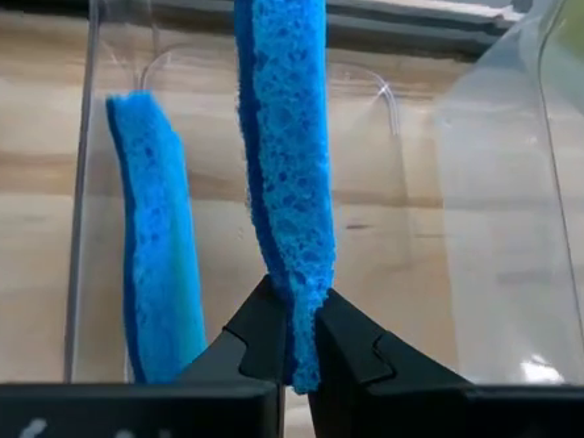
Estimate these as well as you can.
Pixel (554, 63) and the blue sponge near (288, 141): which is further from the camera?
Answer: Pixel (554, 63).
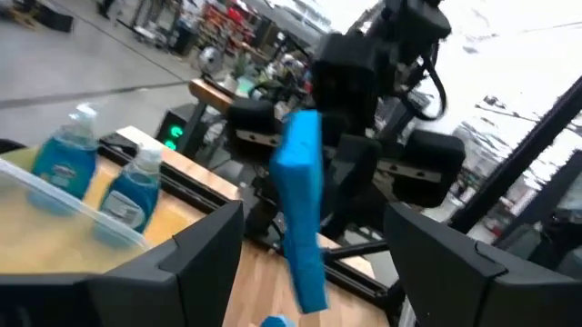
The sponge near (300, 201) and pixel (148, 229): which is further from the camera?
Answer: Pixel (148, 229).
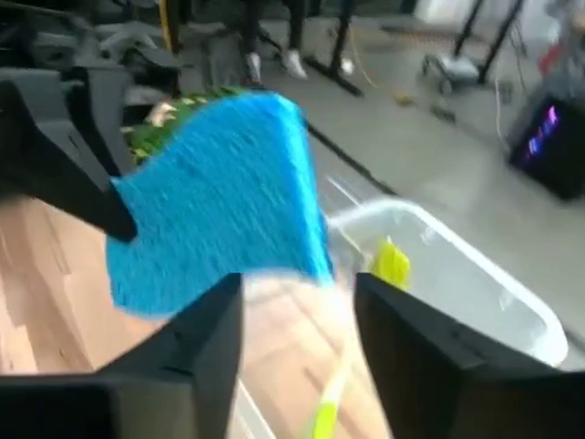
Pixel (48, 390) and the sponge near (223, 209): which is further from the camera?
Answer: The sponge near (223, 209).
